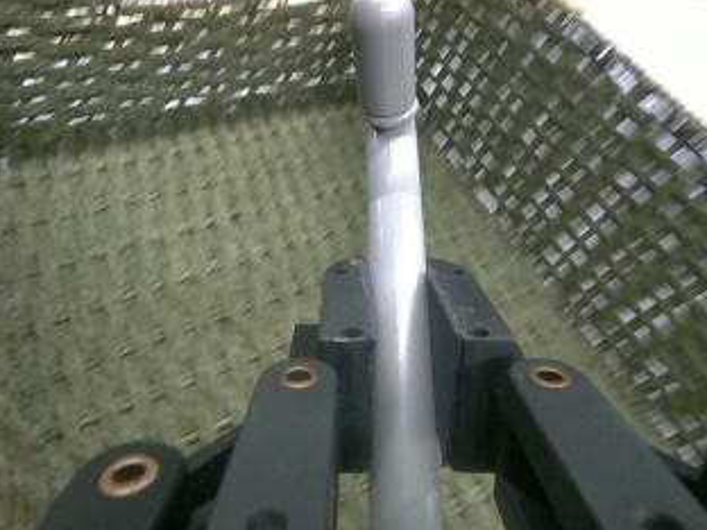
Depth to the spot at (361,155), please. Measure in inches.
11.7 inches

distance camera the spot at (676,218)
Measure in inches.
7.8 inches

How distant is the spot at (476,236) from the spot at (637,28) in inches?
14.6 inches

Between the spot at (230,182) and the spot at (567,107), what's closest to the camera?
The spot at (567,107)

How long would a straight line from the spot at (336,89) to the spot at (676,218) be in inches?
8.4 inches

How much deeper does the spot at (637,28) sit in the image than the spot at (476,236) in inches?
8.1 inches

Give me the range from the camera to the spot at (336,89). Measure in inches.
12.7 inches

